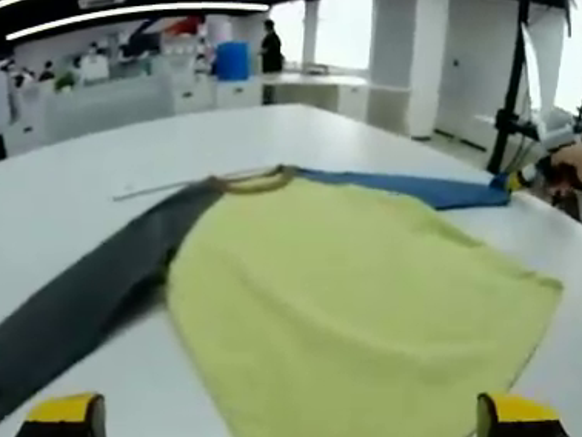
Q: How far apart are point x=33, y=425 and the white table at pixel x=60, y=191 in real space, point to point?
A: 54.2 centimeters
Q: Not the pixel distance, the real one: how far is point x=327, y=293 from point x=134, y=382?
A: 17.3 centimeters
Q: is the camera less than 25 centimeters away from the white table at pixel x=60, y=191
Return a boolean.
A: false
